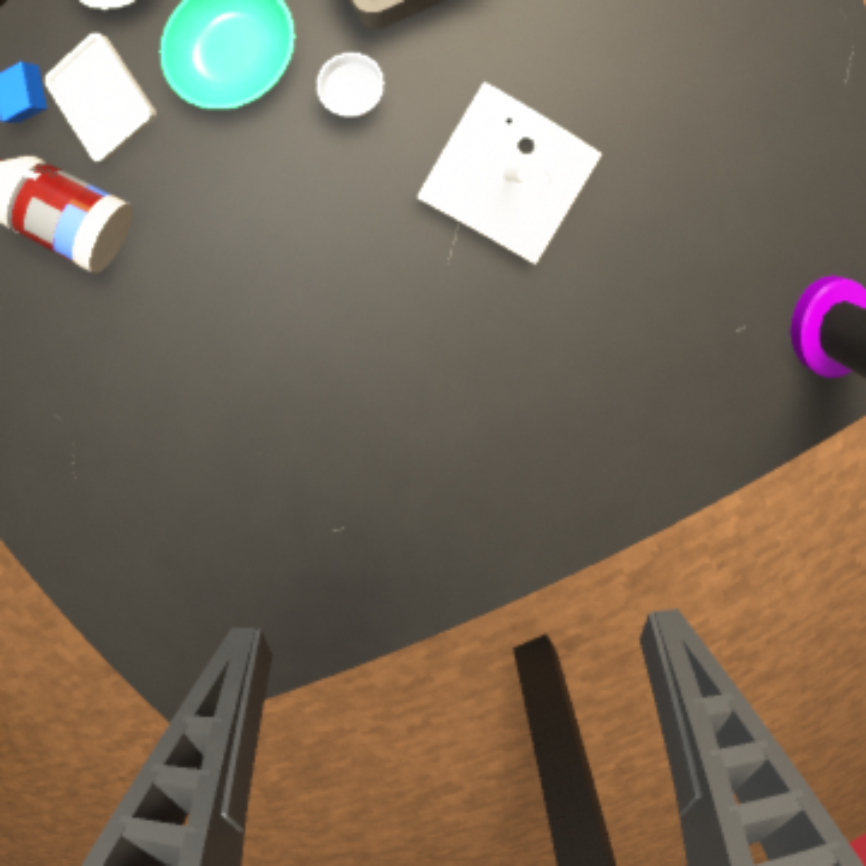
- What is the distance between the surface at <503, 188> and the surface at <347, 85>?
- 13.4 centimeters
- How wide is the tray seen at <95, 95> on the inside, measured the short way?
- 5.2 centimeters
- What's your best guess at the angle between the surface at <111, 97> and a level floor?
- 0°
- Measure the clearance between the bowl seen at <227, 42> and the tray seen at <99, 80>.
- 2.8 centimeters
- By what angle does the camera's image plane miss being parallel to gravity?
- 67°
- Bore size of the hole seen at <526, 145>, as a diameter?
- 1.4 centimeters
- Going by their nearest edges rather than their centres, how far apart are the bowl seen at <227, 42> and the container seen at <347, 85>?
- 2.5 centimeters
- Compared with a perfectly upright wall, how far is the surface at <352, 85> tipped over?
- 90°
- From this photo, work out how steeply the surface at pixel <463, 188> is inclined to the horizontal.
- 0°
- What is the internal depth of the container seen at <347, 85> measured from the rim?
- 2.4 centimeters
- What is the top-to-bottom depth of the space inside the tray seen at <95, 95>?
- 1.0 centimeters
